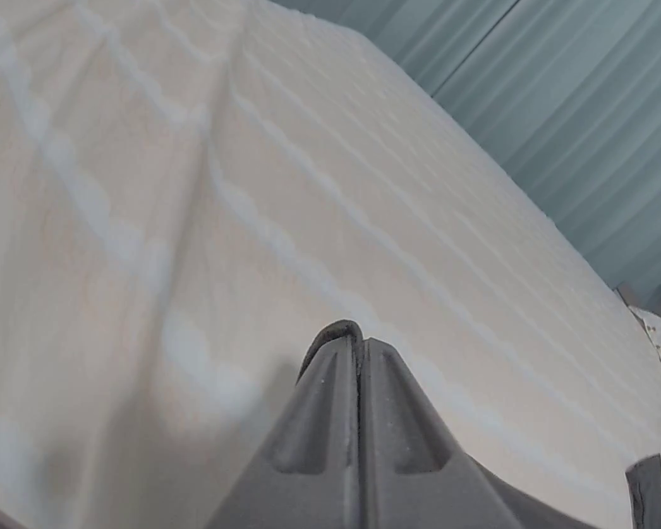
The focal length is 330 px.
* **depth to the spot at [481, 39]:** 98.6 centimeters
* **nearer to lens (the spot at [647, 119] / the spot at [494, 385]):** the spot at [494, 385]
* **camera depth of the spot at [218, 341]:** 12.2 centimeters
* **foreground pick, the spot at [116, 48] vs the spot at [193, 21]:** the spot at [116, 48]
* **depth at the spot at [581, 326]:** 44.1 centimeters
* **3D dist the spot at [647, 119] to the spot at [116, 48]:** 162.2 centimeters
